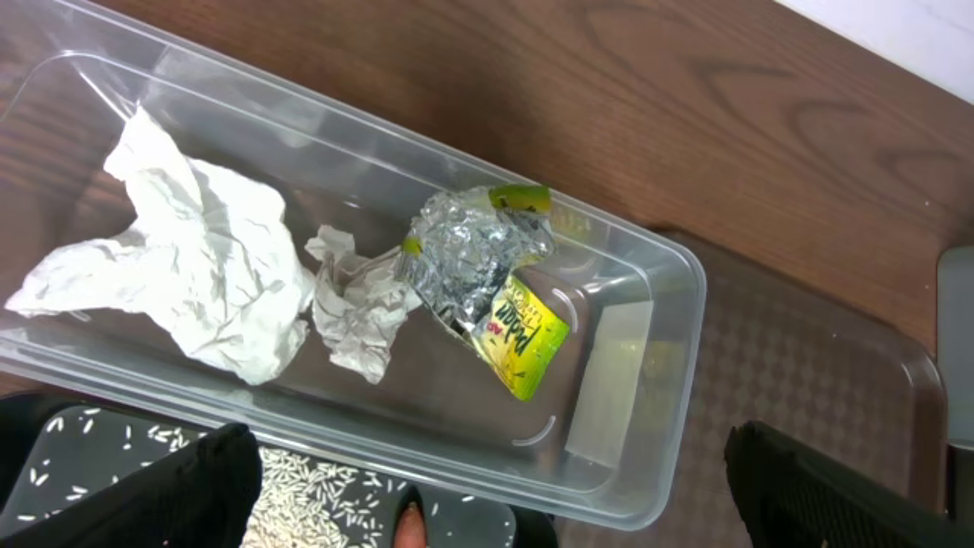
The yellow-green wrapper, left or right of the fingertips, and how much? right 1.8cm
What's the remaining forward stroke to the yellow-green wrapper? 18.2cm
